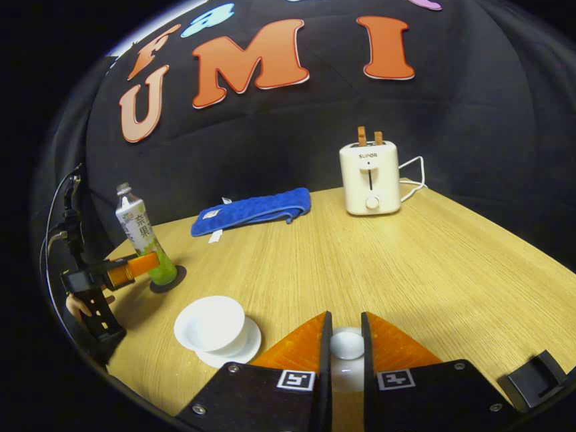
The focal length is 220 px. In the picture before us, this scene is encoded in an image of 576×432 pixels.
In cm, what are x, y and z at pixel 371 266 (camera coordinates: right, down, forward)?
(12.0, 8.4, 28.8)

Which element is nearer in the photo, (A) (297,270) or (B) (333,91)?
(A) (297,270)

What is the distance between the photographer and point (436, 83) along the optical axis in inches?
18.54

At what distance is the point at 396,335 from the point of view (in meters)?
0.093

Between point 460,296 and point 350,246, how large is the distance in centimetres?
21.0

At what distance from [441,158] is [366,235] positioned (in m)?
0.537

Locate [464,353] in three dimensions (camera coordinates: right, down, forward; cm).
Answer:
(14.6, 14.4, 10.3)

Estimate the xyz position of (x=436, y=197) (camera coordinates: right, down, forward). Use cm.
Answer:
(39.9, -6.1, 47.9)

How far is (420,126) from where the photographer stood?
1.891 ft

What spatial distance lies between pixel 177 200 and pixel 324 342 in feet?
2.706

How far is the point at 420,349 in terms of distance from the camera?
7.3cm

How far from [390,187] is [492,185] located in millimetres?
476

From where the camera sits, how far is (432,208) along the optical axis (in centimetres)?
42.4

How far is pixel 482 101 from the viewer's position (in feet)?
1.307

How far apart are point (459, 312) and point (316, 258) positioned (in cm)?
23.8

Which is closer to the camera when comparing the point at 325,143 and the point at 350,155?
the point at 350,155

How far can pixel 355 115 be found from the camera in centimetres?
59.2

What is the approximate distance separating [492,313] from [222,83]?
2.854ft

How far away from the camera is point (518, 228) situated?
42.9 centimetres

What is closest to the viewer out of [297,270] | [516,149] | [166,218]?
[297,270]

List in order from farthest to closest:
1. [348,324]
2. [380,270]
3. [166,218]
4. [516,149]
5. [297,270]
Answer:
1. [166,218]
2. [516,149]
3. [297,270]
4. [380,270]
5. [348,324]

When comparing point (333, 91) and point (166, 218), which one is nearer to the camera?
point (333, 91)

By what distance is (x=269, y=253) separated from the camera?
1.329 ft
